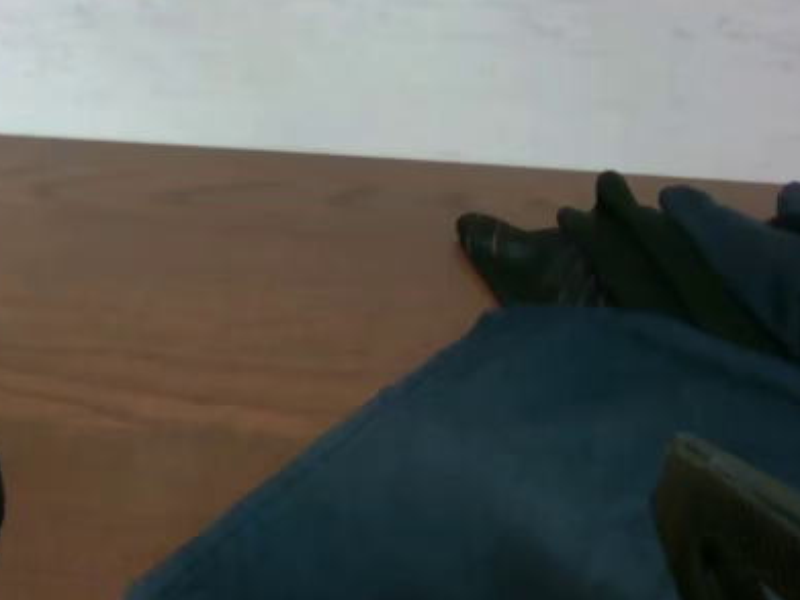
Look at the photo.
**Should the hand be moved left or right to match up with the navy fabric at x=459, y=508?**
Right.

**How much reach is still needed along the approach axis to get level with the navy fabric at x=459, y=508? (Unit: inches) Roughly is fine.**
Around 5 inches.

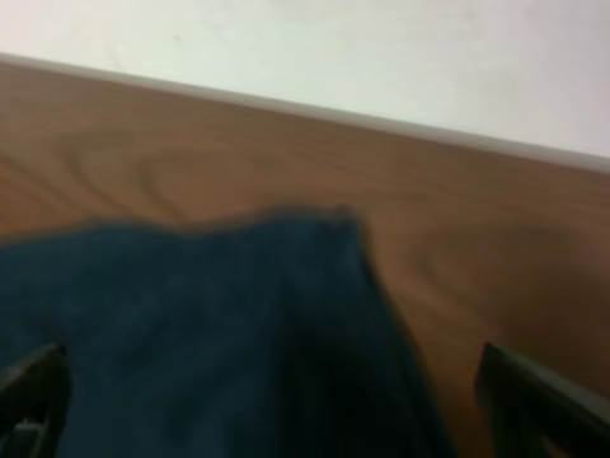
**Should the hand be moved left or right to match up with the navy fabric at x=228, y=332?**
Left.

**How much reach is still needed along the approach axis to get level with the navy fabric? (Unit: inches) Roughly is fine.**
Around 4 inches.

